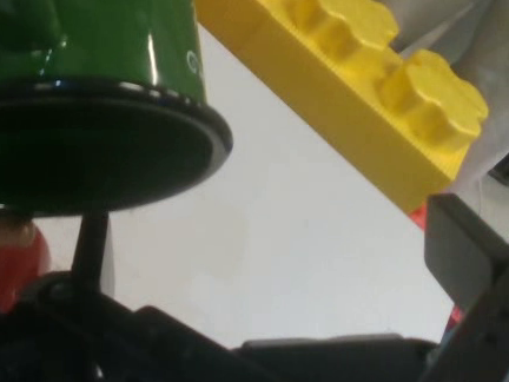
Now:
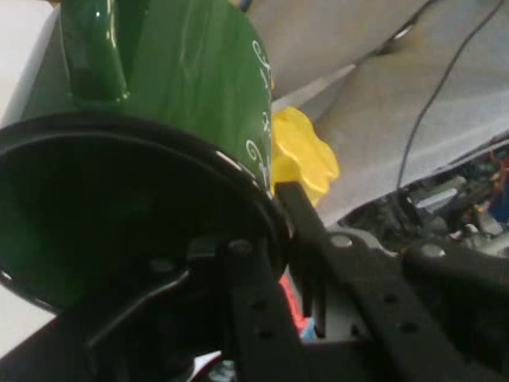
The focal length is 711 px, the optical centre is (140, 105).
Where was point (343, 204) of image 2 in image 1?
[499, 147]
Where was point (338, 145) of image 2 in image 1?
[487, 84]
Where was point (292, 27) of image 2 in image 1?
out of view
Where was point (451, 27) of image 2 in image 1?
out of view
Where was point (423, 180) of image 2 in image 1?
out of view
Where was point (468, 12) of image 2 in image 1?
out of view
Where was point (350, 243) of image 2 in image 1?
on the gripper
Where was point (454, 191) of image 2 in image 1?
out of view
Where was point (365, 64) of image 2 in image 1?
out of view
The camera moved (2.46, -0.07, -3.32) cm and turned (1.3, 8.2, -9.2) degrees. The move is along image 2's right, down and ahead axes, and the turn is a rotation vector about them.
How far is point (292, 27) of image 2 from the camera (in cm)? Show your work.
In image 1: out of view, so can't triangulate
Depth ≈ 98.9 cm
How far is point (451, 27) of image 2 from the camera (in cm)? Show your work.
In image 1: out of view, so can't triangulate
Depth ≈ 86.3 cm
